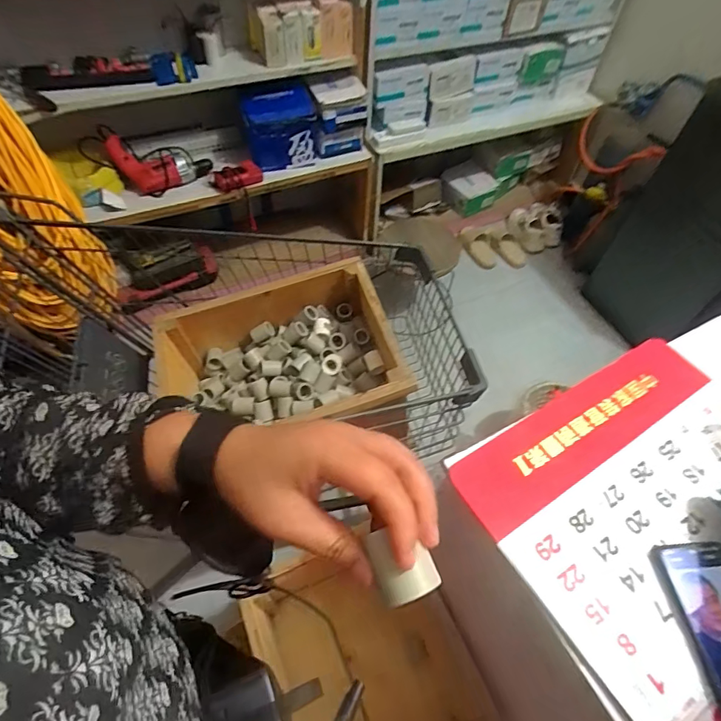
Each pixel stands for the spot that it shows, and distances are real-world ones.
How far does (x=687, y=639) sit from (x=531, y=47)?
180.8 cm

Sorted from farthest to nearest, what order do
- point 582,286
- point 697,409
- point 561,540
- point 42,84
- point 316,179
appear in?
point 582,286 > point 316,179 > point 42,84 > point 697,409 > point 561,540

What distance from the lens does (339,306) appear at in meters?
0.96

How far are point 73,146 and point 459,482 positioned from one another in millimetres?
1438

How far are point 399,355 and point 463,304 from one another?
1.28 metres

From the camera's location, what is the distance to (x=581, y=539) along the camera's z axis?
52.3 cm

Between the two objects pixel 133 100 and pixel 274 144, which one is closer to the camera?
pixel 133 100

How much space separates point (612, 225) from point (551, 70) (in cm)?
61.8

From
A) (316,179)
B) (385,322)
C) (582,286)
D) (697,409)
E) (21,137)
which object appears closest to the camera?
(697,409)

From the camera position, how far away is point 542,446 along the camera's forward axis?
0.59 m

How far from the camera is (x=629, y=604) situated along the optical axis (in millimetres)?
487

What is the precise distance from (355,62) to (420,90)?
0.844 feet

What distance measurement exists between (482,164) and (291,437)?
2029 millimetres

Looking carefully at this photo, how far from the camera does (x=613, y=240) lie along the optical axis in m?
1.71

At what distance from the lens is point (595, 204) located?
184.8 centimetres

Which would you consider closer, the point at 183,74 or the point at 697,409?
the point at 697,409

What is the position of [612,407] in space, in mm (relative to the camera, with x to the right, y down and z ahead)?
(344, 64, 631)

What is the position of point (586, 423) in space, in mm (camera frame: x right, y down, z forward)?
(300, 84, 613)

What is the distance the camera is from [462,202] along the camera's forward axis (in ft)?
6.74

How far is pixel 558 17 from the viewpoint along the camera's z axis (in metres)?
1.54

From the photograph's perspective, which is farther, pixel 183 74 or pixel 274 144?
pixel 274 144

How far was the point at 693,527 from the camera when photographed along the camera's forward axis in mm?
536

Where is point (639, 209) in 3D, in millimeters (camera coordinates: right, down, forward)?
(939, -508, 1552)
